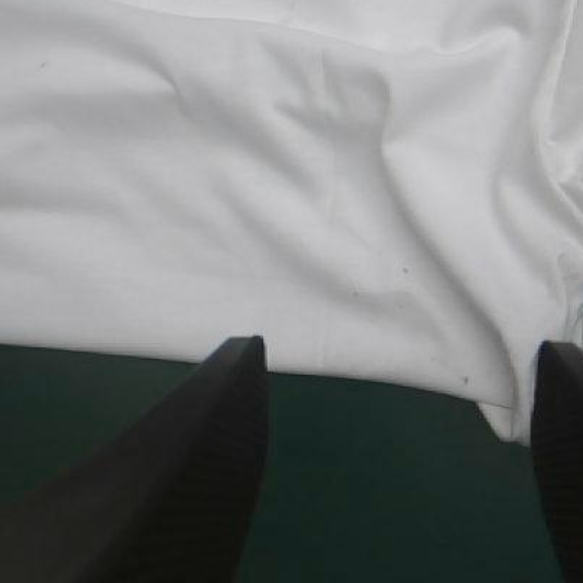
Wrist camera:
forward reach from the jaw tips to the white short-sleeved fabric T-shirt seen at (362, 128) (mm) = 232
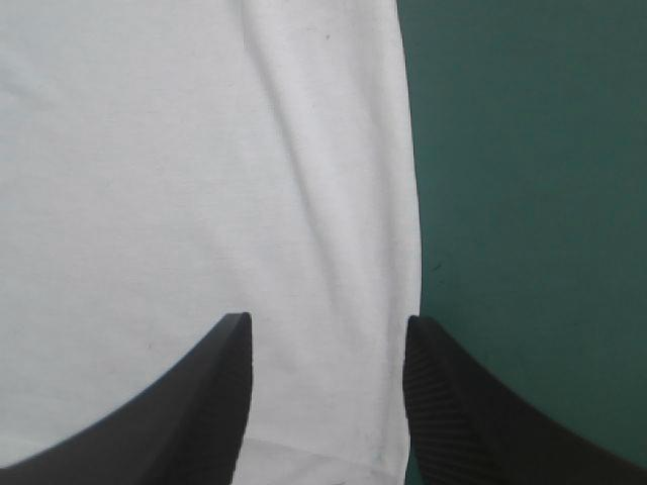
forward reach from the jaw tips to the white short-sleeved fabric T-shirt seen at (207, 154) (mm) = 255
